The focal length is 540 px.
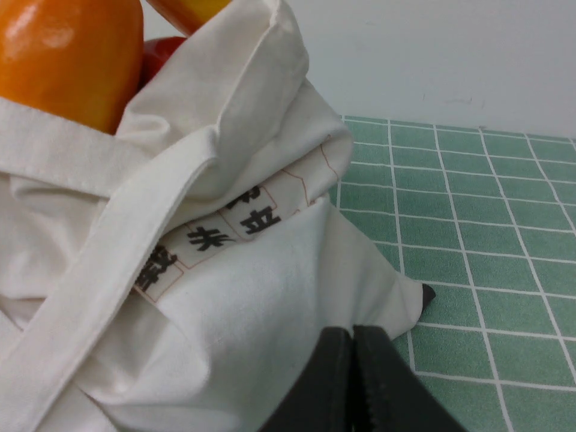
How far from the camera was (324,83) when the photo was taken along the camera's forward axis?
22.55 inches

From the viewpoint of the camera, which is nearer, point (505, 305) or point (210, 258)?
point (210, 258)

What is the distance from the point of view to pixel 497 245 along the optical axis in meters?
0.441

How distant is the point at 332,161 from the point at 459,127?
0.445m

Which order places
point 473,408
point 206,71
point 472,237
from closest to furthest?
1. point 206,71
2. point 473,408
3. point 472,237

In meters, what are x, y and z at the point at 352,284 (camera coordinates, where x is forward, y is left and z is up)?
(0.247, -0.029, -0.031)

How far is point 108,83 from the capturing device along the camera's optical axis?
221 millimetres

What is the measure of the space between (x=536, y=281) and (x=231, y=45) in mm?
336

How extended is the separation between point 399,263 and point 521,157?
0.244 meters

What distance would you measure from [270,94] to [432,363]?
0.234 meters

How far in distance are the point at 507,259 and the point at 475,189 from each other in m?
0.098

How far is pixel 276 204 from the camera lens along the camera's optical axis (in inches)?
7.82

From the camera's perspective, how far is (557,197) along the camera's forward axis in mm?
508

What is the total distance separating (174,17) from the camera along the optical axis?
26.6cm

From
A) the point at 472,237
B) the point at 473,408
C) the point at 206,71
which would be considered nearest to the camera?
the point at 206,71

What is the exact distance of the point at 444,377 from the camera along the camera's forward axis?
33.0cm

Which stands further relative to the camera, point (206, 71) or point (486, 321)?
point (486, 321)

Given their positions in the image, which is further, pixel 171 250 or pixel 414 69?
pixel 414 69

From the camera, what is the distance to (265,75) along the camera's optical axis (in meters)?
0.166

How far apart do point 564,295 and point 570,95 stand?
0.268m

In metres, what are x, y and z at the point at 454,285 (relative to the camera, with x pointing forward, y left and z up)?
(0.397, -0.124, -0.052)

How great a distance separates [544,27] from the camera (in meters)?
0.518

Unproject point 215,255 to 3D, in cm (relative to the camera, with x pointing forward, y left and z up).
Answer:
(19.4, 2.5, -1.4)
